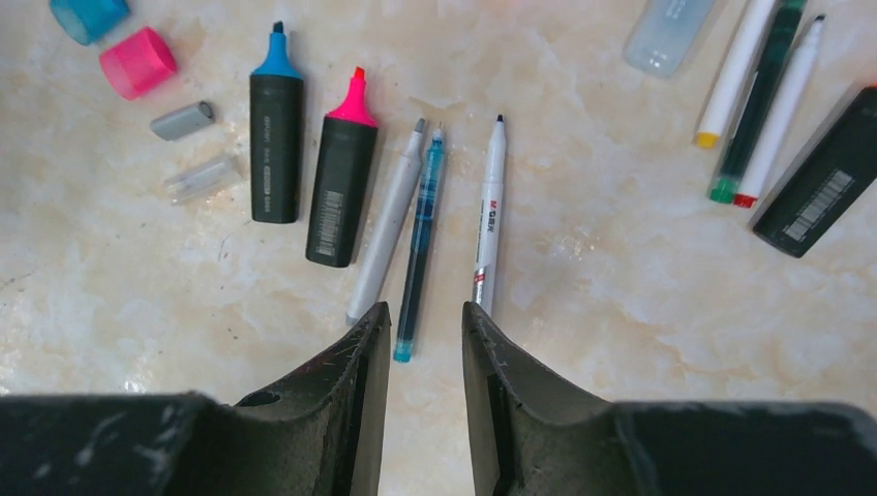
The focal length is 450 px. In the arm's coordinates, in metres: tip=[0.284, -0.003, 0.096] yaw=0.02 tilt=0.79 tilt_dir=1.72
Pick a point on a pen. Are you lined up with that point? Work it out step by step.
Pen: at (430, 176)
Where the gripper would land if it went straight down: (451, 277)
Error right in the image ≈ -0.010 m
Error up in the image ≈ 0.051 m
Image right, in the arm's axes = (cos(yaw), sin(yaw)) = (cos(0.02), sin(0.02)) = (1.000, 0.020)
Image up, in the arm's axes = (-sin(yaw), cos(yaw)) = (-0.020, 1.000)
Move = error right · image right + error up · image up = -0.010 · (1.000, 0.020) + 0.051 · (-0.020, 1.000) = (-0.011, 0.051) m
Target = tip + move = (0.284, -0.003) + (-0.011, 0.051) = (0.273, 0.048) m
Length of the move = √((-0.011)² + 0.051²) = 0.052 m
Lined up (within 0.02 m)? 0.052 ≥ 0.02, so no
